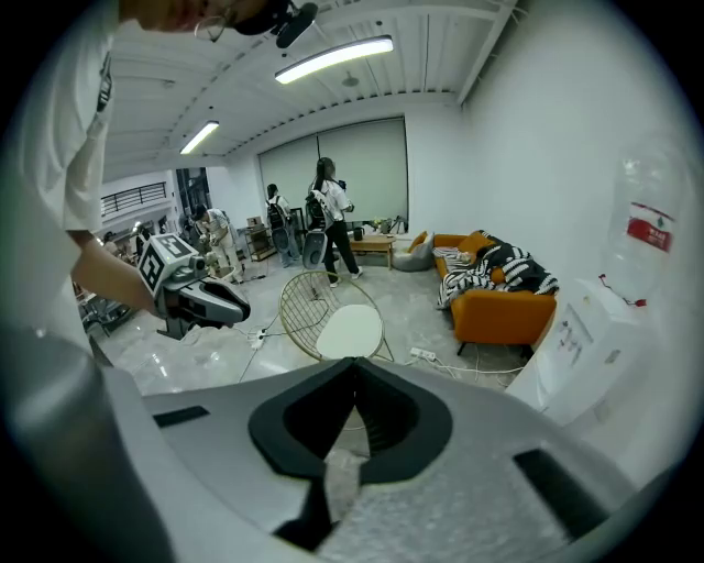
The spot at pixel (245, 207) further away than the spot at pixel (362, 123)? yep
Point to an orange sofa. (499, 304)
